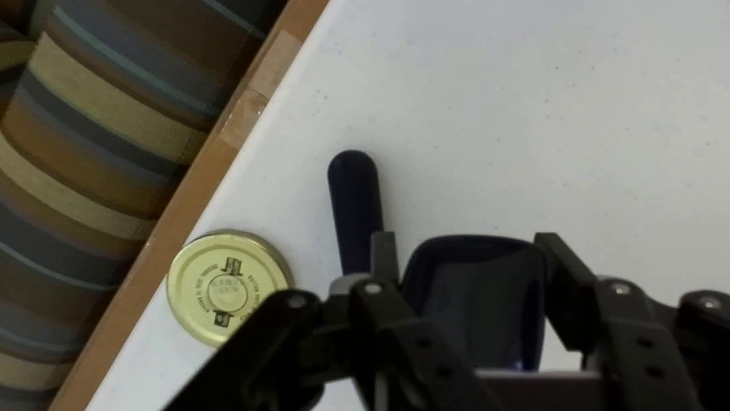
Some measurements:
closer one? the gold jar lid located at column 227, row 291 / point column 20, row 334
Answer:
The gold jar lid located at column 227, row 291.
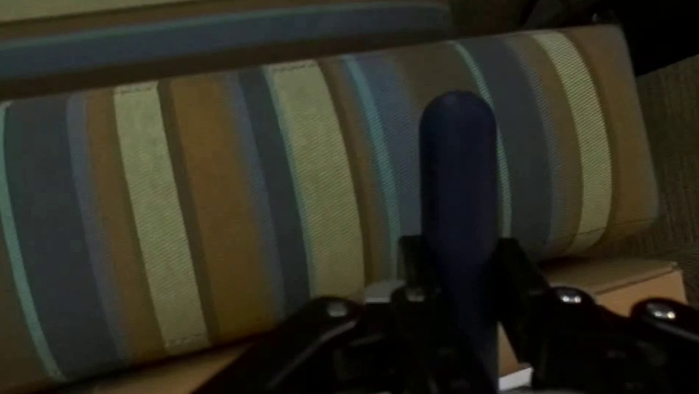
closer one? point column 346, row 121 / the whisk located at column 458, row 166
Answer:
The whisk located at column 458, row 166.
